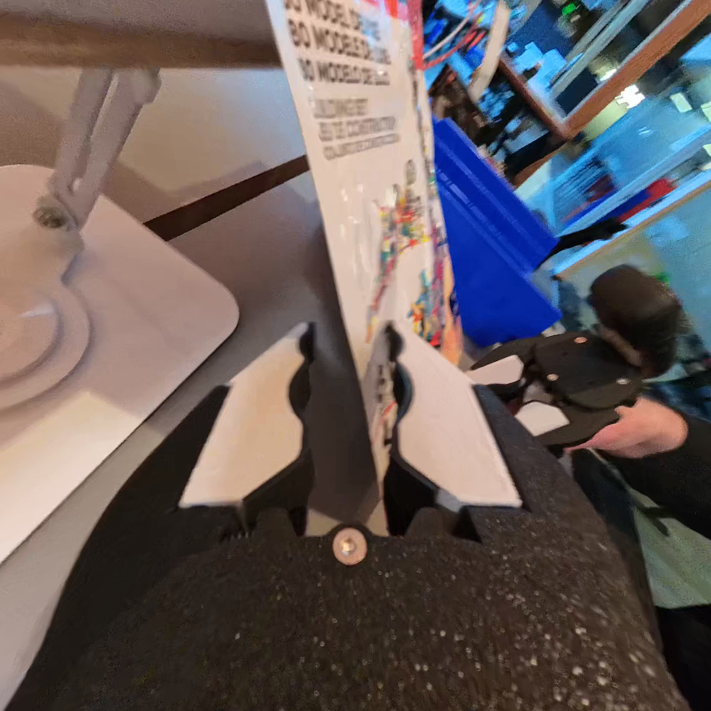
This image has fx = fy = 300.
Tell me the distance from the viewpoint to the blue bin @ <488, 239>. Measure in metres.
0.295

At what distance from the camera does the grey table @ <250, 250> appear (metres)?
0.266

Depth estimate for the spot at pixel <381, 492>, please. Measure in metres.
0.222

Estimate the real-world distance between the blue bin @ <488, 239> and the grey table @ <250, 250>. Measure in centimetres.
22.9

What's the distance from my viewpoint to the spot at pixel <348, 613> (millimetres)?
44

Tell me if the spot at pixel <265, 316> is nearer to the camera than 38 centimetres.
yes

